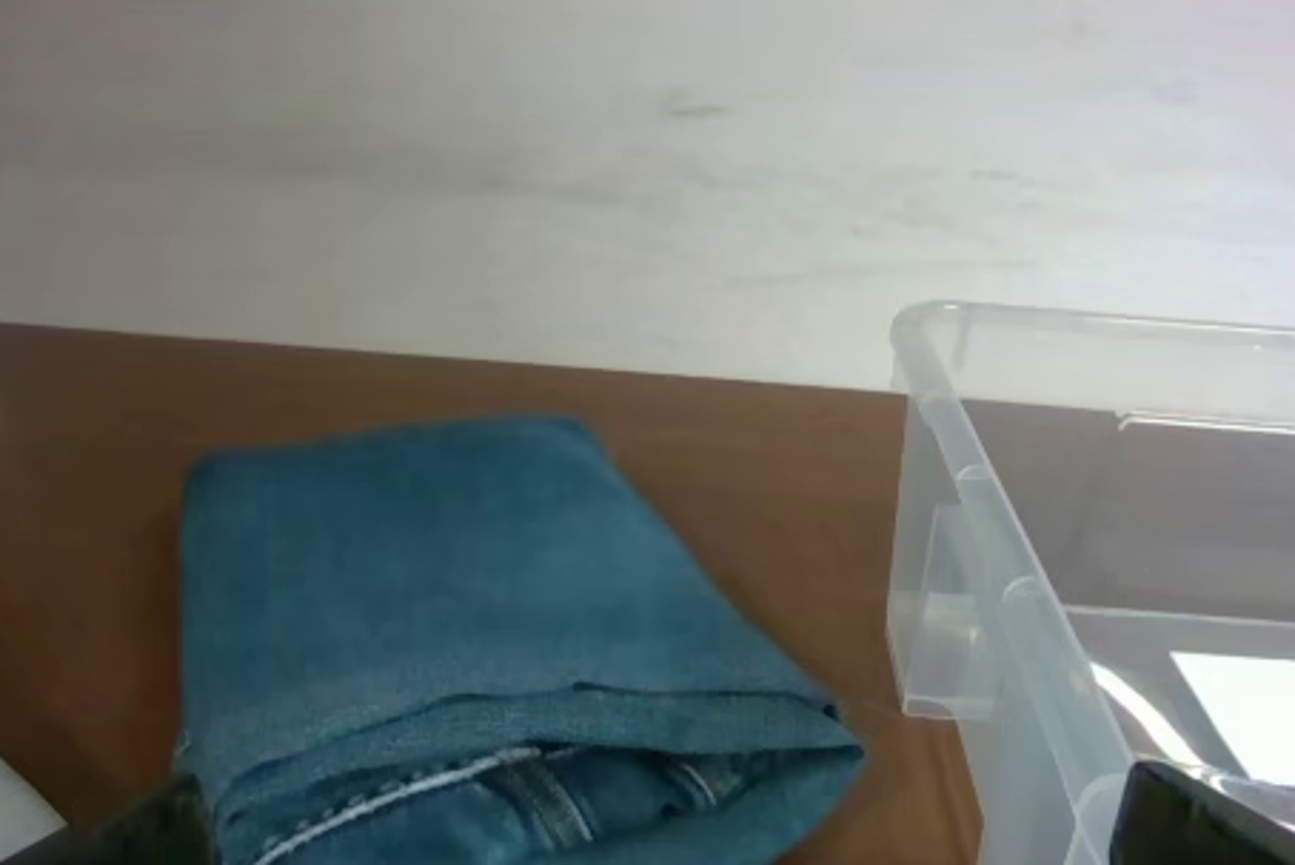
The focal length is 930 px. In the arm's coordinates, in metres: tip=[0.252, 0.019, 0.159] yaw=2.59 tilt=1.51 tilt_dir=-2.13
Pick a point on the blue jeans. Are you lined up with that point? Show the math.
Blue jeans: pixel (514, 749)
Going straight down, the gripper lands: below the image
Error right in the image ≈ -0.038 m
Error up in the image ≈ 0.127 m
Image right, in the arm's axes = (cos(yaw), sin(yaw)) = (cos(2.59), sin(2.59)) = (-0.852, 0.524)
Image up, in the arm's axes = (-sin(yaw), cos(yaw)) = (-0.524, -0.852)
Move = error right * image right + error up * image up = -0.038 * (-0.852, 0.524) + 0.127 * (-0.524, -0.852) = (-0.034, -0.128) m
Target = tip + move = (0.252, 0.019) + (-0.034, -0.128) = (0.218, -0.109) m
Length of the move = sqrt((-0.034)^2 + (-0.128)^2) = 0.132 m
Lined up (within 0.02 m)? 0.132 >= 0.02, so no
